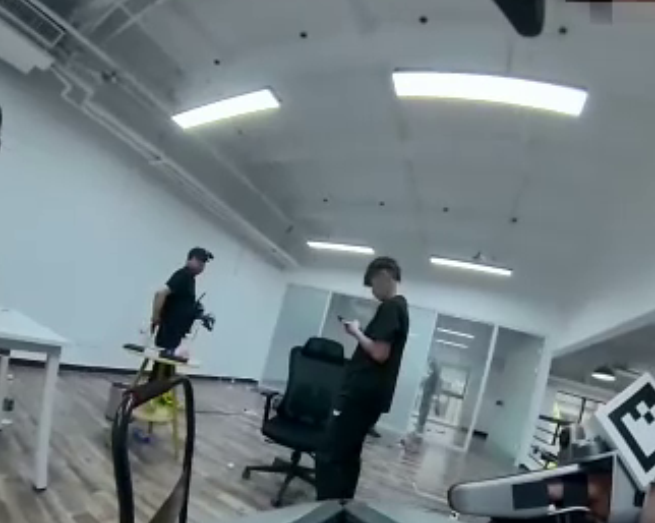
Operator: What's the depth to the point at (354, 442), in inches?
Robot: 53.1 inches
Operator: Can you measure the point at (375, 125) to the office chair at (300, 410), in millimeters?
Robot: 3159 millimeters
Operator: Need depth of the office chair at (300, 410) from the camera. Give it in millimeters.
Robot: 2065 millimeters
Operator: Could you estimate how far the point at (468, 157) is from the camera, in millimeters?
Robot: 3591 millimeters
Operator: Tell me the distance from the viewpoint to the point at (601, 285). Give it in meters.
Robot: 3.291 meters
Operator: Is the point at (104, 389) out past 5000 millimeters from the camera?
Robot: no
